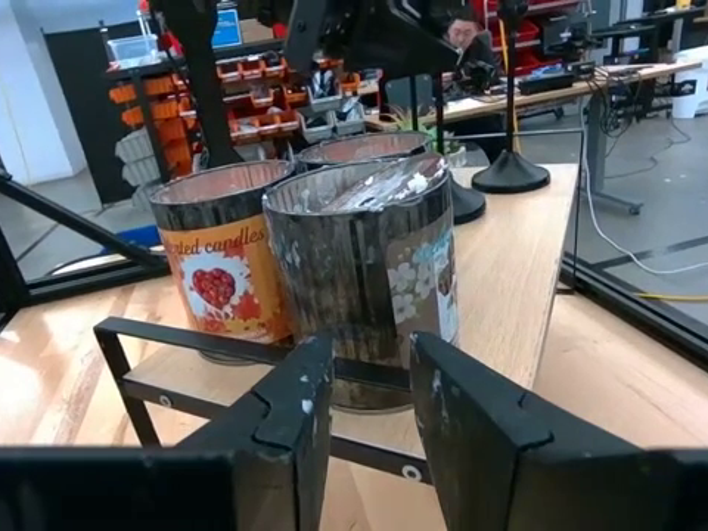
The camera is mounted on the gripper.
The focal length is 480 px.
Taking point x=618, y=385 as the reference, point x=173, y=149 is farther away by 2130 mm.
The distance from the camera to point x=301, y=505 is 63 mm.
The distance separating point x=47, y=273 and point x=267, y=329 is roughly 750 mm.
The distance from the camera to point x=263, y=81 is 2226 mm.
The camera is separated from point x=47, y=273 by 801 mm.
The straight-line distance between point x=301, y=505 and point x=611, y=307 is 514 mm.
